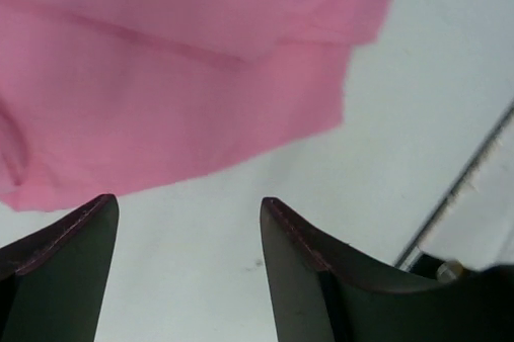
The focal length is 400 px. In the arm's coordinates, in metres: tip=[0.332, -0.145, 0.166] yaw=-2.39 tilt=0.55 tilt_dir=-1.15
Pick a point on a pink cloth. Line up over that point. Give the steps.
Pink cloth: pixel (76, 55)
Spot straight below the gripper: (157, 112)
Offset right in the picture ≈ -0.050 m
Offset up in the picture ≈ 0.041 m
Picture right, in the arm's axes = (cos(yaw), sin(yaw)) = (cos(-2.39), sin(-2.39)) = (-0.731, -0.683)
Picture up, in the arm's axes = (-sin(yaw), cos(yaw)) = (0.683, -0.731)
Move = offset right · picture right + offset up · picture up = -0.050 · (-0.731, -0.683) + 0.041 · (0.683, -0.731) = (0.065, 0.004) m
Target = tip + move = (0.332, -0.145) + (0.065, 0.004) = (0.397, -0.141) m
Length of the move = √(0.065² + 0.004²) = 0.065 m
Lined up before the move (within 0.02 m)? 0.065 ≥ 0.02, so no
